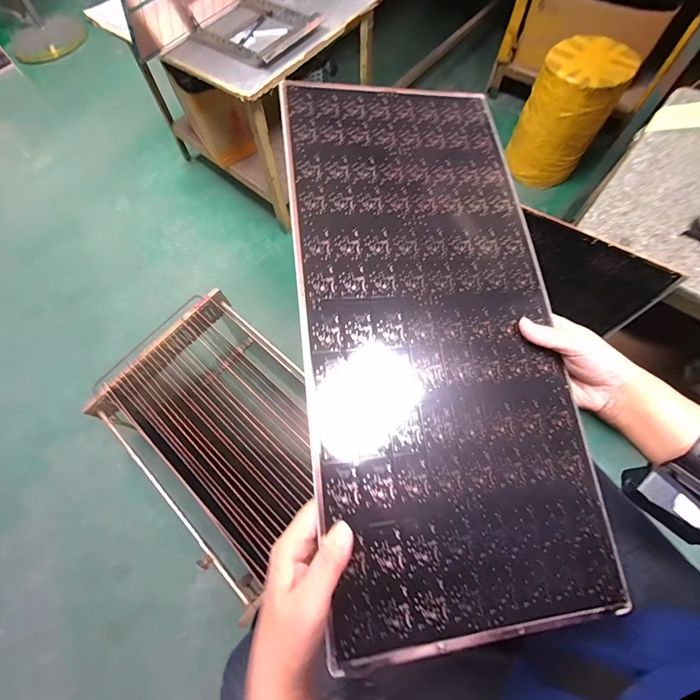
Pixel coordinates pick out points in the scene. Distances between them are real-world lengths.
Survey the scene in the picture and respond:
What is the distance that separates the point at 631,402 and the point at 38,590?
49.19 inches

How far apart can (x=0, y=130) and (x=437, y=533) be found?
226.6 cm

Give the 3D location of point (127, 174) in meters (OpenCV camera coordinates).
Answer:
(-0.877, -0.693, 1.337)

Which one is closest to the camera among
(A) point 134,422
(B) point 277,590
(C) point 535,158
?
(B) point 277,590

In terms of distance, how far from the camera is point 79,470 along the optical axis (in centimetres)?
95.4

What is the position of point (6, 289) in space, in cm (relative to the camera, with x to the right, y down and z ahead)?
(-111.8, -19.8, 109.9)

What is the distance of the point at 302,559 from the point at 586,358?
0.972ft

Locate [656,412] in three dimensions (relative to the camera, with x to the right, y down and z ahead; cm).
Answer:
(27.2, 5.4, 35.3)

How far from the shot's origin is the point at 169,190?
1.22m

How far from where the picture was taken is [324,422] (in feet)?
0.99

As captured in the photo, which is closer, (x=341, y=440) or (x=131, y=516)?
(x=341, y=440)

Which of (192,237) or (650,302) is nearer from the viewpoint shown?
(650,302)

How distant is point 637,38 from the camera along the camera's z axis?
1.11 metres

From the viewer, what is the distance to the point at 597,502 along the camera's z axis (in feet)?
1.11

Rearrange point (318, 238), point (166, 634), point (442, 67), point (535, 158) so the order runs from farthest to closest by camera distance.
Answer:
point (442, 67)
point (535, 158)
point (166, 634)
point (318, 238)

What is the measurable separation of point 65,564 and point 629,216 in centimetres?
137.1

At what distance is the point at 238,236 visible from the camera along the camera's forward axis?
1147 mm

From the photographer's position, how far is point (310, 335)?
1.029 ft

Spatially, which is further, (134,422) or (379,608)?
(134,422)

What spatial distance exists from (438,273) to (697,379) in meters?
0.85

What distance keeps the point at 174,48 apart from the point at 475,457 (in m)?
1.05

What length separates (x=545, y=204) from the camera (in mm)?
1221

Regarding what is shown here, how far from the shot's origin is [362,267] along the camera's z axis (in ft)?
1.11
